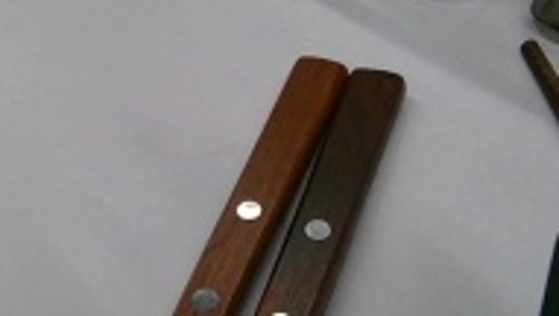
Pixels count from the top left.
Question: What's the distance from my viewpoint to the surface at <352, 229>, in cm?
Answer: 15.9 centimeters.

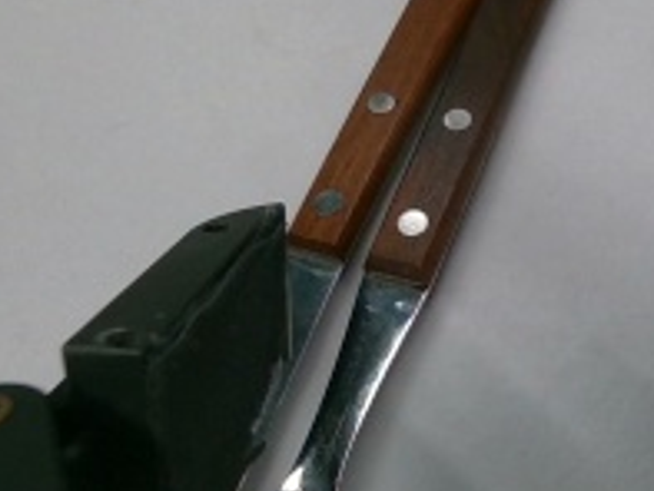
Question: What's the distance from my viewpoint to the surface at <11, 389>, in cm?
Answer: 7.4 centimeters.

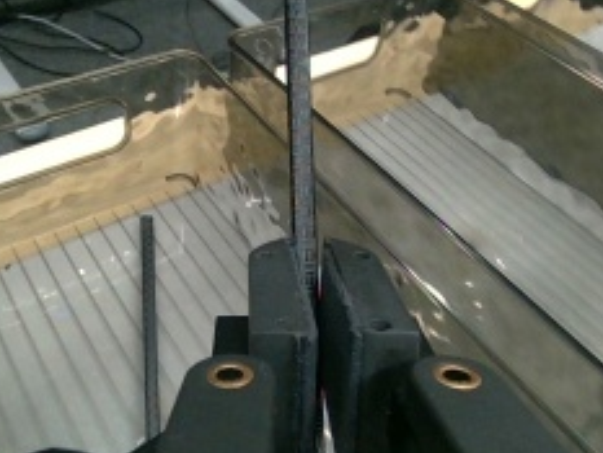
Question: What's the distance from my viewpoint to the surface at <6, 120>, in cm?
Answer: 22.2 centimeters.

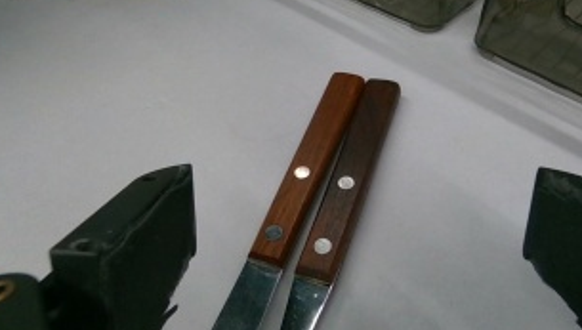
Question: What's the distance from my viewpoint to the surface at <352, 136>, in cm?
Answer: 16.5 centimeters.

